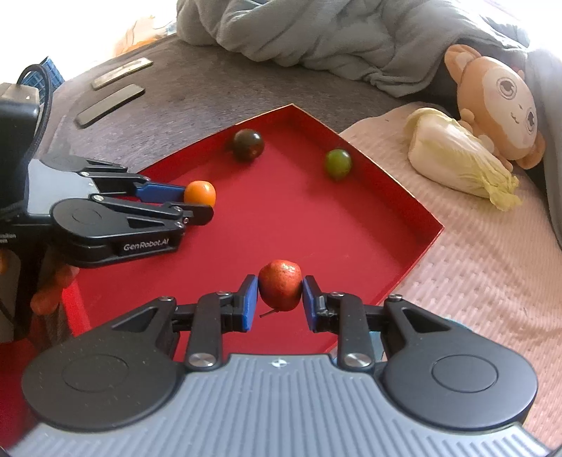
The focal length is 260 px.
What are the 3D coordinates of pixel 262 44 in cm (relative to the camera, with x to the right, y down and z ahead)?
(-3.0, -31.3, 39.2)

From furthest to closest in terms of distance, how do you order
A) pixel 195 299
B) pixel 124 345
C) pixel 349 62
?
pixel 349 62
pixel 195 299
pixel 124 345

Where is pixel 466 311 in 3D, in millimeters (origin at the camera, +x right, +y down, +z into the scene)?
(189, 92, 204)

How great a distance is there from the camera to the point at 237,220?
0.256 meters

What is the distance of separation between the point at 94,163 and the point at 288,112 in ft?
0.784

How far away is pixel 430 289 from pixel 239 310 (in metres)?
0.207

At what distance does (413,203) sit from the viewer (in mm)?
240

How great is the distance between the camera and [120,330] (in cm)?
6.1

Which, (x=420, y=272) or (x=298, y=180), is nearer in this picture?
(x=420, y=272)

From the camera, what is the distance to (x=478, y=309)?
0.203 metres

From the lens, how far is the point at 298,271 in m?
0.141

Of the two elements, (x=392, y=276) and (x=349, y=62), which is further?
(x=349, y=62)

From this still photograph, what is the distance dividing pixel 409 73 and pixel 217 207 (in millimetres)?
411

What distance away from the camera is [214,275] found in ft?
0.731

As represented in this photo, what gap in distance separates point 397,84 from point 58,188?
51.0cm

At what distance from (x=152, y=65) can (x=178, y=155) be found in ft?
1.445

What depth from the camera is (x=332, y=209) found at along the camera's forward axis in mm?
266

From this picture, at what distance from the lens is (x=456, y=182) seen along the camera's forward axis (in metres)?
0.274

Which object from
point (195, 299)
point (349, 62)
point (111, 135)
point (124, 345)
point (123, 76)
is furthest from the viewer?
point (123, 76)

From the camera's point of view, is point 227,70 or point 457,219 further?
point 227,70

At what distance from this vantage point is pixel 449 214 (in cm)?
25.9

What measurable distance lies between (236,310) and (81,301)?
0.685ft

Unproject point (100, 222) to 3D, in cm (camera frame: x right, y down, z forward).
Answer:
(-9.5, 0.1, 11.5)
